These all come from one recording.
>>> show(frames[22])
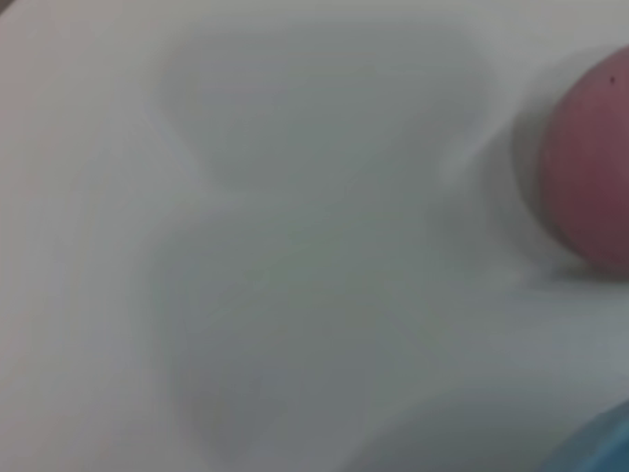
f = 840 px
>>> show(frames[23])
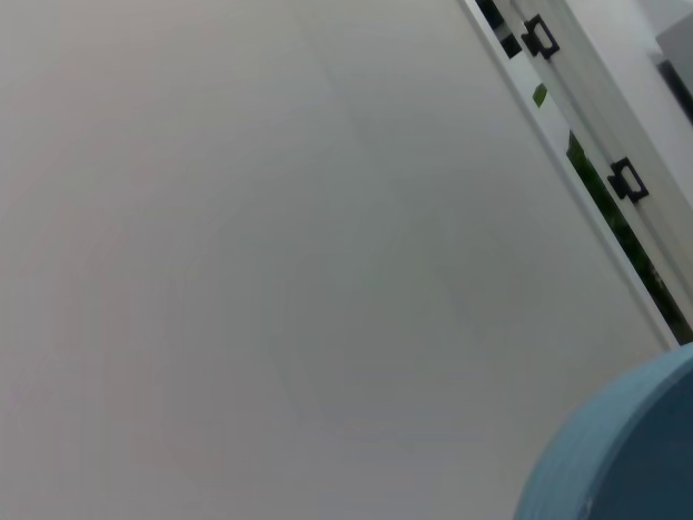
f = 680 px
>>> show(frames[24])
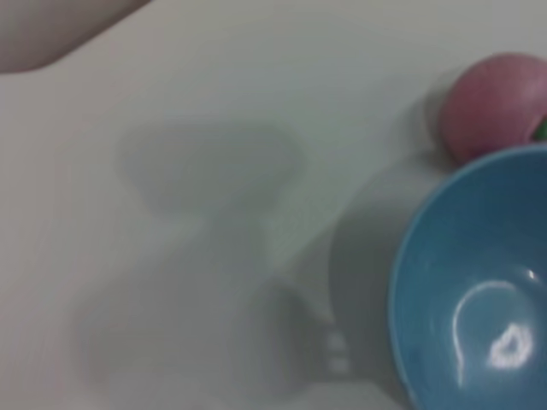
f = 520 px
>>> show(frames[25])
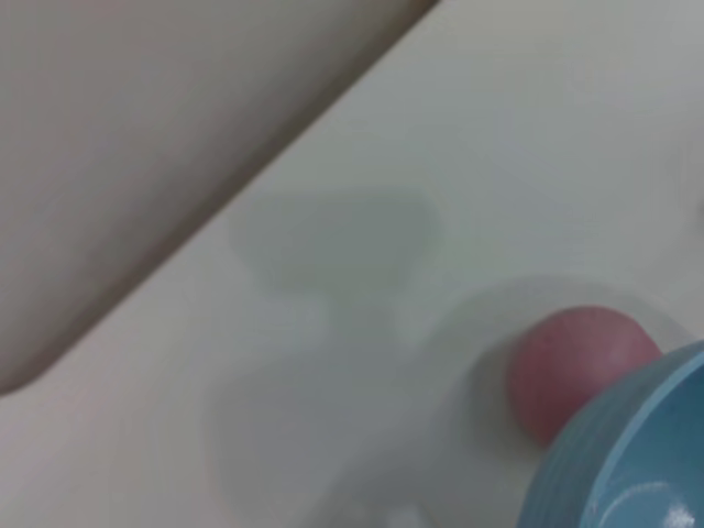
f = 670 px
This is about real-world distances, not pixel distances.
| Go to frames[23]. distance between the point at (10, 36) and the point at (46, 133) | 0.08 m |
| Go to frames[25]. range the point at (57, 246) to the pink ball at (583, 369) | 0.25 m |
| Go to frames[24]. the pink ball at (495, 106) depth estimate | 0.27 m |
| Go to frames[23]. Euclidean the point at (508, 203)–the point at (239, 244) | 0.34 m |
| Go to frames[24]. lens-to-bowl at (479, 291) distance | 0.28 m |
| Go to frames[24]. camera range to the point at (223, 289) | 0.28 m |
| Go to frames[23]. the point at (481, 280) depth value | 0.68 m |
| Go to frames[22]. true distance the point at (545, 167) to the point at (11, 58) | 0.18 m |
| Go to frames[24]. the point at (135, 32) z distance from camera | 0.33 m |
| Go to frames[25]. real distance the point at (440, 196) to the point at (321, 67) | 0.11 m |
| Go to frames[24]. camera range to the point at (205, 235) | 0.29 m |
